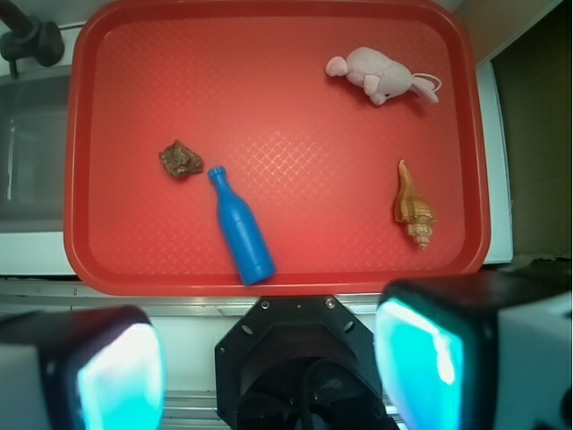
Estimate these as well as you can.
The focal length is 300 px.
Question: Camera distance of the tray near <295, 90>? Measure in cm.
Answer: 30.7 cm

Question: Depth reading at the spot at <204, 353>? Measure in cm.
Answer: 29.7 cm

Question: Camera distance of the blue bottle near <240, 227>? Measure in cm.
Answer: 27.5 cm

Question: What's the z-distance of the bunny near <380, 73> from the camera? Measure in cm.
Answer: 28.7 cm

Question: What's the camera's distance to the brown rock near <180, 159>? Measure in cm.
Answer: 28.9 cm

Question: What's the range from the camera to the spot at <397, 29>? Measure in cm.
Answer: 31.3 cm

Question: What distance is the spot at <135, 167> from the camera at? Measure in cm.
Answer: 30.1 cm

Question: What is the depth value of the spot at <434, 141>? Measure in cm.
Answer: 30.6 cm

